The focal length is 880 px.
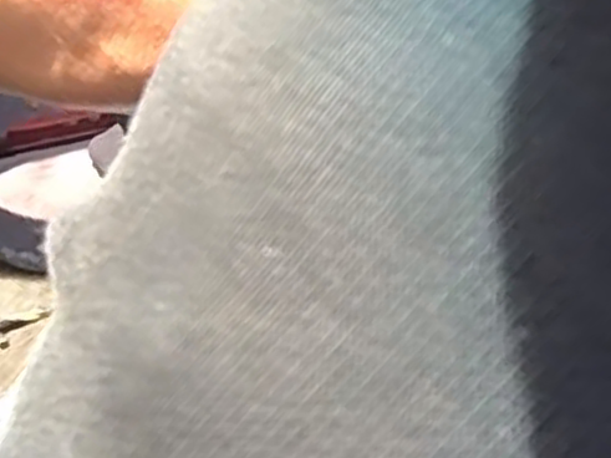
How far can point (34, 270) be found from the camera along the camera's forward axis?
809 mm

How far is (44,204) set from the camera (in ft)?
2.915

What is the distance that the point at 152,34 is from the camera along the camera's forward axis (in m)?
0.196

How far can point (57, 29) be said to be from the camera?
0.206m

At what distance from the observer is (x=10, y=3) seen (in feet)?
0.677

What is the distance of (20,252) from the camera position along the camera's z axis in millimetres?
794

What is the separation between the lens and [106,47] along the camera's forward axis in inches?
8.00
